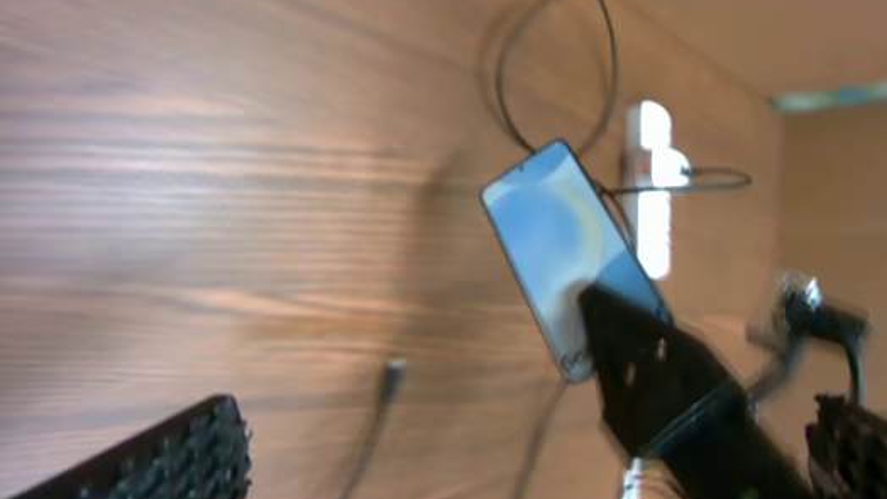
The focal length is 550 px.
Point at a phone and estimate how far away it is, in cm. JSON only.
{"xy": [569, 251], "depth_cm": 35.9}
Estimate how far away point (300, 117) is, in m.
0.394
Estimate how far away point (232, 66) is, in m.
0.362
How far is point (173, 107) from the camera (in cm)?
33.9
